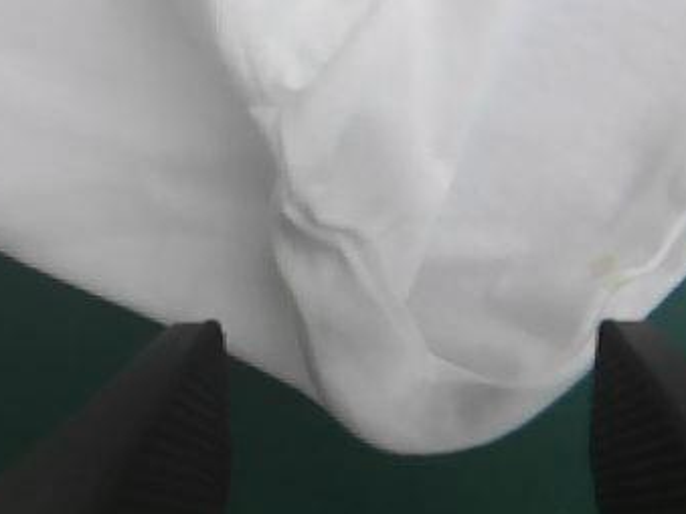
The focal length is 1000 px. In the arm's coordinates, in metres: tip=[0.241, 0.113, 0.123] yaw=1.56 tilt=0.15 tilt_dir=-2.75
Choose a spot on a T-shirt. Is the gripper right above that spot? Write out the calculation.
T-shirt: at (454, 383)
Going straight down, the gripper lands at: (413, 268)
Error right in the picture ≈ 0.007 m
Error up in the picture ≈ -0.016 m
Picture right, in the arm's axes = (cos(yaw), sin(yaw)) = (cos(1.56), sin(1.56)) = (0.011, 1.000)
Picture up, in the arm's axes = (-sin(yaw), cos(yaw)) = (-1.000, 0.011)
Move = error right × picture right + error up × picture up = 0.007 × (0.011, 1.000) + (-0.016) × (-1.000, 0.011) = (0.016, 0.007) m
New position = tip + move = (0.241, 0.113) + (0.016, 0.007) = (0.257, 0.120) m
Length of the move = √(0.016² + 0.007²) = 0.017 m
Lined up (within 0.02 m)? 0.017 < 0.02, so yes
